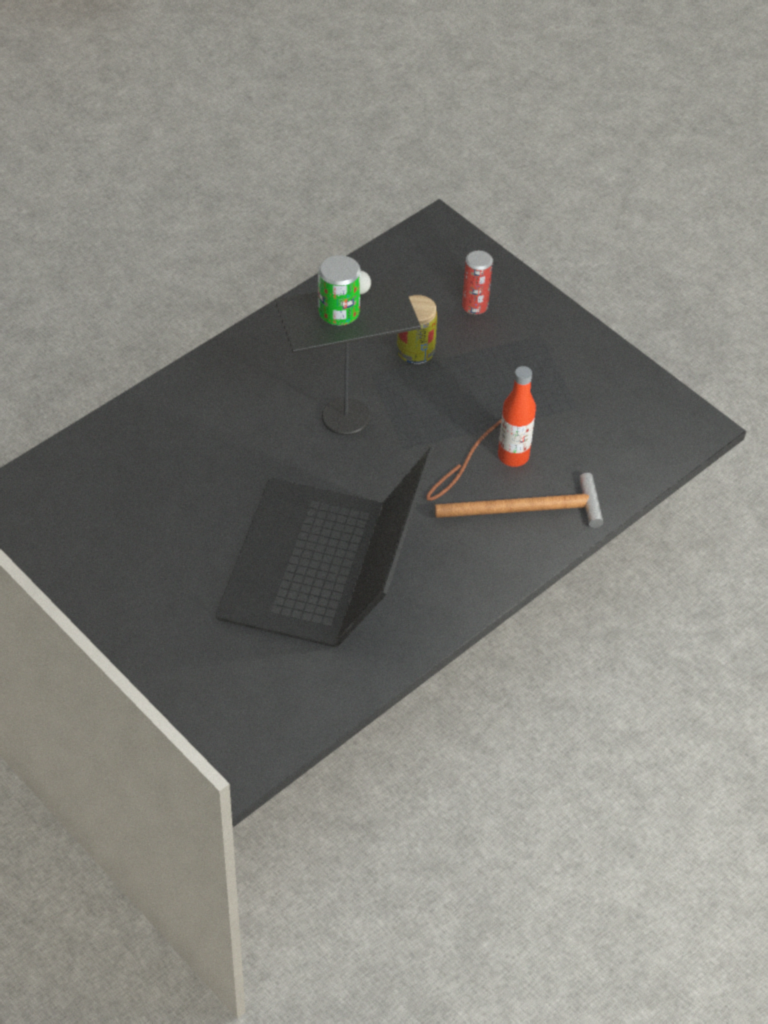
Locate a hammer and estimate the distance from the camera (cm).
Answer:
(532, 504), 357.1 cm

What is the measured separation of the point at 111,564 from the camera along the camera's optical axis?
348.8 centimetres

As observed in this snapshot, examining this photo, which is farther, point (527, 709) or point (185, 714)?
point (527, 709)

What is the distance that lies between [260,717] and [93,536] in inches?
19.69

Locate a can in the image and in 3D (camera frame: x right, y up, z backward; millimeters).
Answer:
[339, 290], at (-78, 391, -3399)

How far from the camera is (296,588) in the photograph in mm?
3450

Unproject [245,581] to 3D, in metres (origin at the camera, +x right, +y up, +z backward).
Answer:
(-0.248, -0.125, -3.458)

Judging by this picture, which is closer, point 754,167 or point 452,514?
point 452,514

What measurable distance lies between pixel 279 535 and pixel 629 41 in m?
2.690

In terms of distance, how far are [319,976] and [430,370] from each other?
3.977ft

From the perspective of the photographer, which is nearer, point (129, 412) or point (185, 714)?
point (185, 714)

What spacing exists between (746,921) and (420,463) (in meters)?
1.218

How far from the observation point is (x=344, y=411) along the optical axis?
3.704 m

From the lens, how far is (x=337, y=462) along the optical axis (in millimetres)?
3651

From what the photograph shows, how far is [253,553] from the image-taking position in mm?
3497

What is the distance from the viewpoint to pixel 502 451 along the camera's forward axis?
3641mm

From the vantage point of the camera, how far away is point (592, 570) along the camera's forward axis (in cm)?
442.4

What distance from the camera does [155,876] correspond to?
3629mm

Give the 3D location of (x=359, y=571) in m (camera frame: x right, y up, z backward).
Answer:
(-0.044, -0.107, -3.477)
